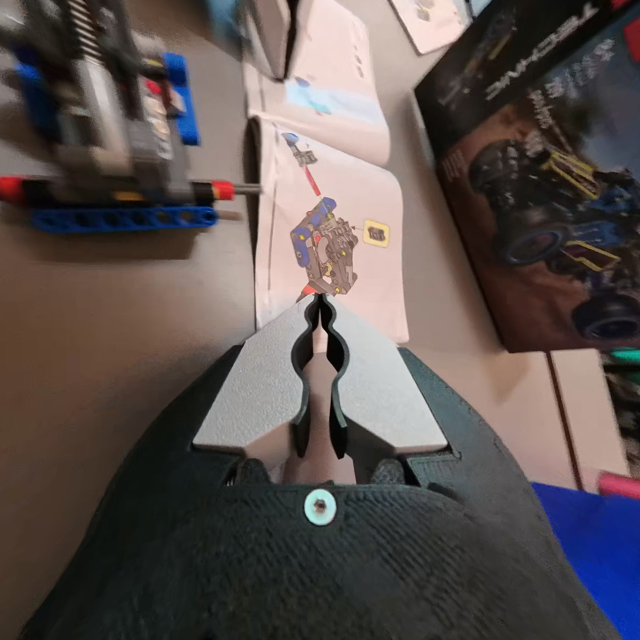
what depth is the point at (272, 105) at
Roughly 0.161 m.
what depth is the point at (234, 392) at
Roughly 0.077 m.
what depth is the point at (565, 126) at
Roughly 0.173 m.
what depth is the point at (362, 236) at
Roughly 0.179 m.
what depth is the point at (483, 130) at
Roughly 0.206 m.
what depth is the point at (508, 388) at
Roughly 0.248 m.
